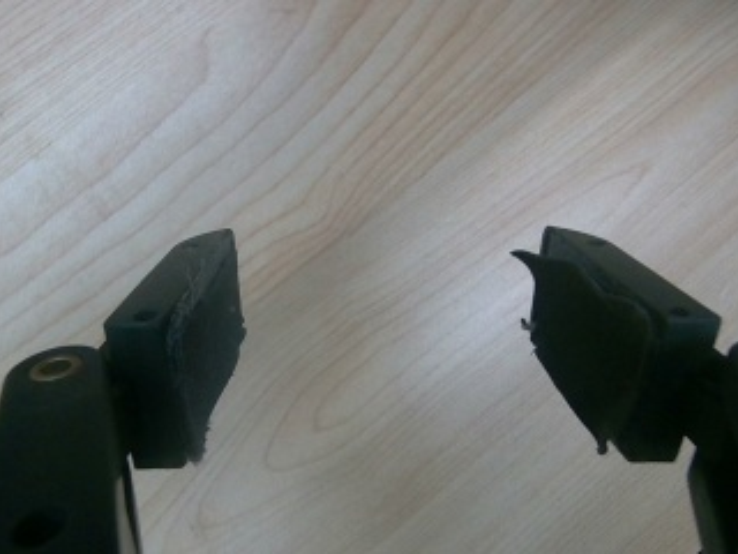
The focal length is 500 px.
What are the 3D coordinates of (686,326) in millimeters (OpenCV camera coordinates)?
(45, 7, 72)

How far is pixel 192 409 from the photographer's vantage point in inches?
3.14

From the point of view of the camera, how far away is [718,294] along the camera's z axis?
19.1 centimetres

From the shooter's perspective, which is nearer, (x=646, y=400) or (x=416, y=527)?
(x=646, y=400)

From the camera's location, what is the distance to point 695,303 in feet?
0.251

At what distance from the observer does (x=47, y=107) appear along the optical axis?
163 millimetres

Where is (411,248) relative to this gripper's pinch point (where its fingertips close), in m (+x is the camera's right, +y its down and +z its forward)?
(0.013, -0.006, 0.070)

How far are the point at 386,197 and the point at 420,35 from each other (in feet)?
0.194

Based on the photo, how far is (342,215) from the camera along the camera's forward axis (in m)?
0.175

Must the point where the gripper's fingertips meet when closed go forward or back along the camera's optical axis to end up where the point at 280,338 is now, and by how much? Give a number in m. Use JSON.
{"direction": "forward", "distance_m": 0.065}

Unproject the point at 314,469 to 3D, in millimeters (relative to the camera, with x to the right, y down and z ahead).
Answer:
(-19, 67, 174)

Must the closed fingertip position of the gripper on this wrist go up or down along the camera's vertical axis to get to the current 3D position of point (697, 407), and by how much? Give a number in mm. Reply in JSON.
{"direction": "down", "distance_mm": 24}

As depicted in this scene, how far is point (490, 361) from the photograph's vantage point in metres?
0.181

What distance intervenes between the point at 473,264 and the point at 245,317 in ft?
0.271

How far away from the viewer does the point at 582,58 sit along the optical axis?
0.609 ft

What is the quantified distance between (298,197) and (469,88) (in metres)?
0.073

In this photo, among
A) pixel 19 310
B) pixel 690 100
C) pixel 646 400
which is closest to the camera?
pixel 646 400

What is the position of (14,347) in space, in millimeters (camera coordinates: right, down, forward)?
(-118, 23, 162)

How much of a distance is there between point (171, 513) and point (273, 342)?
0.067 m

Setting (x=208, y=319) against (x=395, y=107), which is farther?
(x=395, y=107)

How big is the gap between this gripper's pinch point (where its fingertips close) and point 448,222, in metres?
0.078

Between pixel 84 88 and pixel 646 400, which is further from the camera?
pixel 84 88

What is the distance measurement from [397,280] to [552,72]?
0.095 metres

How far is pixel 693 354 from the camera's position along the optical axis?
7.4 cm

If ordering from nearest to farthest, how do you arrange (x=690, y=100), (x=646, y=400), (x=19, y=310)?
1. (x=646, y=400)
2. (x=19, y=310)
3. (x=690, y=100)

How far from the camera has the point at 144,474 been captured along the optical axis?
0.166 m

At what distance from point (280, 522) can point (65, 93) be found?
0.535 feet
